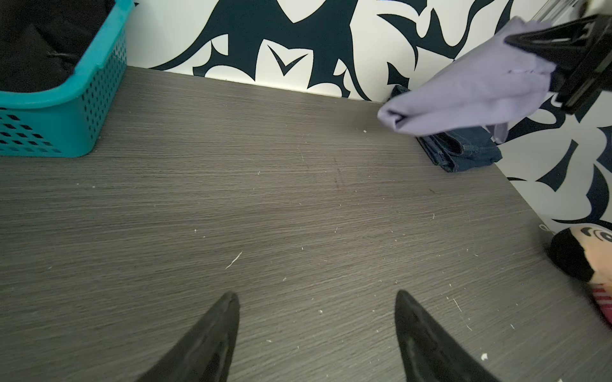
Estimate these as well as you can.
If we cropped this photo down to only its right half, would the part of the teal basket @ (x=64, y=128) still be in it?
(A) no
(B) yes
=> A
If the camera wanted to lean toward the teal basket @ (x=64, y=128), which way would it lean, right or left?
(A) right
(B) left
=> B
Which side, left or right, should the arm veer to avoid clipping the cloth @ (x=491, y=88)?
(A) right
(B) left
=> B
